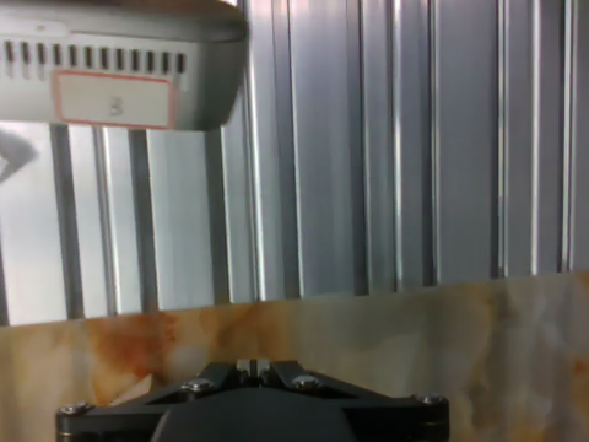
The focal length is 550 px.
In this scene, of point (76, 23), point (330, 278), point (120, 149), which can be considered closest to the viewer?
point (76, 23)

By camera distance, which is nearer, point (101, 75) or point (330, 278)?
point (101, 75)

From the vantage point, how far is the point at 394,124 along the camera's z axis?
1.023 ft

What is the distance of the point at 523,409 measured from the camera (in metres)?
0.343

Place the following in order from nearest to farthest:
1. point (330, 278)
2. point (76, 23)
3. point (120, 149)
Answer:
point (76, 23)
point (120, 149)
point (330, 278)

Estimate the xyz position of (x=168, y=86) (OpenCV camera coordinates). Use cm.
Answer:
(-2.6, -2.8, 11.3)

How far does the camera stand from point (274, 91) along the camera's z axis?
30.0 centimetres

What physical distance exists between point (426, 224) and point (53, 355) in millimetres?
220

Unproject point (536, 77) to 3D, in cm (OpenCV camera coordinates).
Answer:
(13.5, -8.0, 32.0)

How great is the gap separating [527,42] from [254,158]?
164 mm

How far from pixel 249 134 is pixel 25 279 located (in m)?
0.144

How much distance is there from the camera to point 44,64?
10.7 cm

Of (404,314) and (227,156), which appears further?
(404,314)

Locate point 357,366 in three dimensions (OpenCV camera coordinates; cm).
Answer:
(3.6, 8.4, 32.3)

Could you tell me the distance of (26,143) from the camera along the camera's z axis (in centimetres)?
28.4

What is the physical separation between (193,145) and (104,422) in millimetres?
205

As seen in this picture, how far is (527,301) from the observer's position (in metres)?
0.334

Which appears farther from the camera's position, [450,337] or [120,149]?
[450,337]

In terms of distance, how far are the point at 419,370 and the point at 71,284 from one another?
0.666 ft

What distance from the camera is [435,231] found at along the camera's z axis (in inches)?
12.70

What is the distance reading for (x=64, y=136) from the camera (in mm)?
287

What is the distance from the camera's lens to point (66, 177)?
29.0cm

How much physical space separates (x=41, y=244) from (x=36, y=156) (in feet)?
0.155
